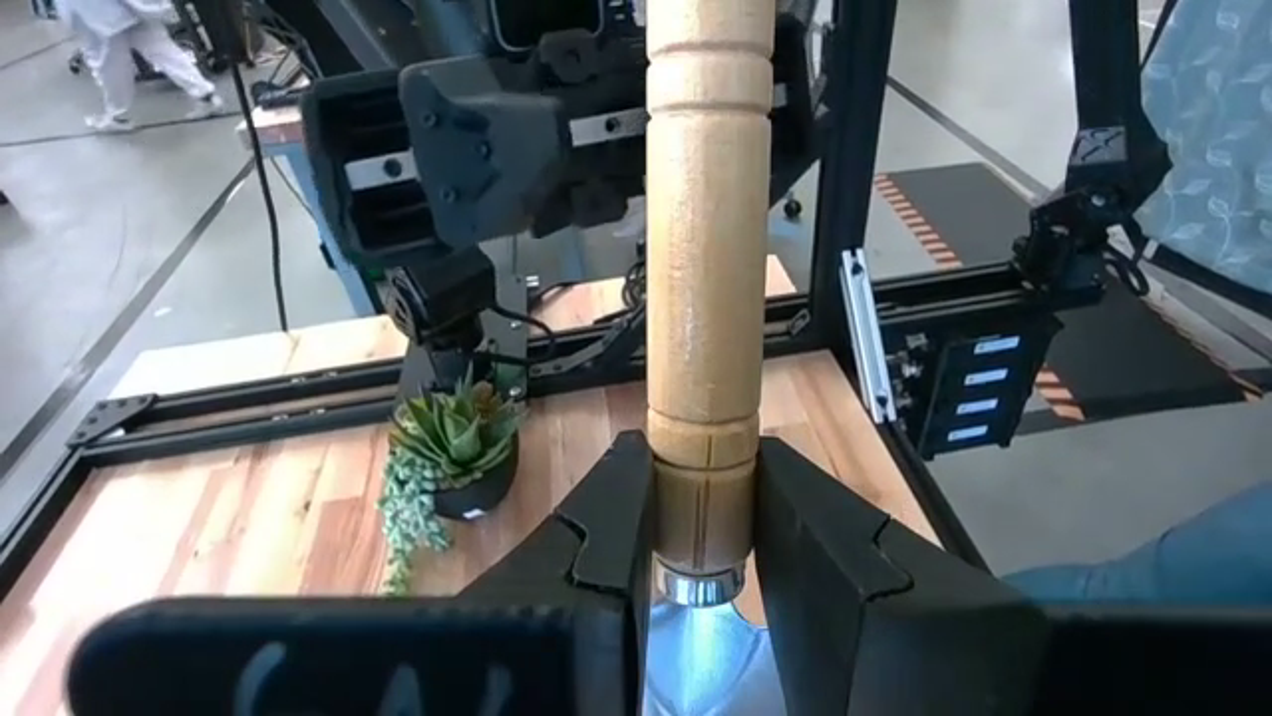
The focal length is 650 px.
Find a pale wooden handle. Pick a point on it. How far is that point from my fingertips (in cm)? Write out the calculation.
Where the fingertips would meet: at (700, 476), depth ≈ 11.0 cm
Pale wooden handle: at (708, 36), depth ≈ 7.8 cm
Forward = object depth - fingertip depth = 7.8 - 11.0 = -3.2 cm
Right of the fingertips ≈ -0.2 cm
Down from the fingertips ≈ -5.9 cm
Distance = sqrt(forward^2 + right^2 + down^2) = sqrt((-3.2)^2 + (-0.2)^2 + (-5.9)^2) = 6.7 cm
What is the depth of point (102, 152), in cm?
407.7
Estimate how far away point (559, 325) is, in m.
0.718
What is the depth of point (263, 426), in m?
0.623
